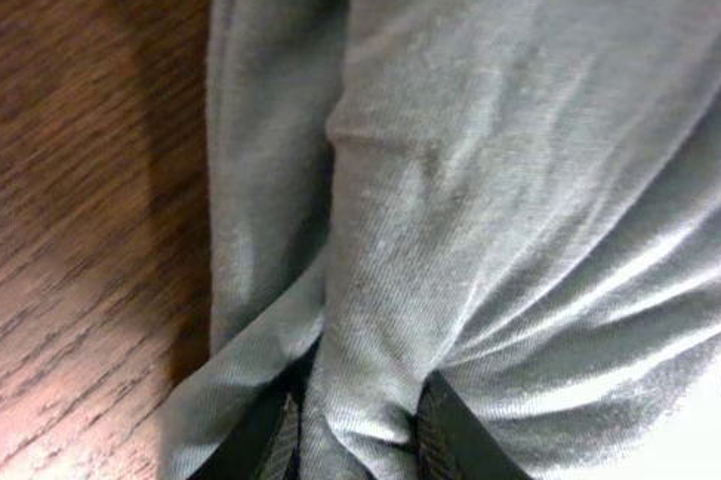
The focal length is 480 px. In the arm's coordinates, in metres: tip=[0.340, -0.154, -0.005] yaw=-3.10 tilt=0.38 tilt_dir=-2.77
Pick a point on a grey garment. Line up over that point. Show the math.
Grey garment: at (569, 209)
Where the gripper would land: (356, 396)
Error right in the picture ≈ 0.044 m
Error up in the picture ≈ 0.035 m
Picture right, in the arm's axes = (cos(yaw), sin(yaw)) = (cos(-3.10), sin(-3.10)) = (-0.999, -0.042)
Picture up, in the arm's axes = (-sin(yaw), cos(yaw)) = (0.042, -0.999)
Move = error right × picture right + error up × picture up = 0.044 × (-0.999, -0.042) + 0.035 × (0.042, -0.999) = (-0.042, -0.037) m
Goal = tip + move = (0.340, -0.154) + (-0.042, -0.037) = (0.298, -0.191) m
Distance to move = √((-0.042)² + (-0.037)²) = 0.056 m
Already lined up (within 0.02 m)? 0.056 ≥ 0.02, so no
